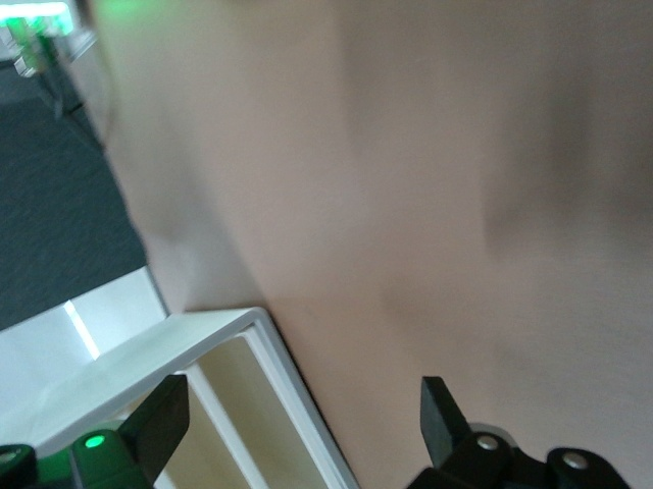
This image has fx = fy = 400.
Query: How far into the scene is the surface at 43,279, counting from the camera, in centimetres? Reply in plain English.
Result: Relative to the camera, the surface at 43,279 sits at a depth of 248.0 centimetres.
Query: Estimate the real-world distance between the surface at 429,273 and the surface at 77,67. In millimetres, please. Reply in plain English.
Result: The 3D distance between the surface at 429,273 and the surface at 77,67 comes to 584 millimetres.
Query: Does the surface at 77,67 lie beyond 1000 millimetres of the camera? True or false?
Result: False.
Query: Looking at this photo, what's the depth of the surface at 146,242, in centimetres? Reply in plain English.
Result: The distance from the camera to the surface at 146,242 is 68.5 centimetres.
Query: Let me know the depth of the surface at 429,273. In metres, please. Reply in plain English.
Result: The camera sees the surface at 429,273 at a depth of 0.218 metres.
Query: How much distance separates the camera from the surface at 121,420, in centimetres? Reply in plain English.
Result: The estimated depth of the surface at 121,420 from the camera is 32.3 centimetres.
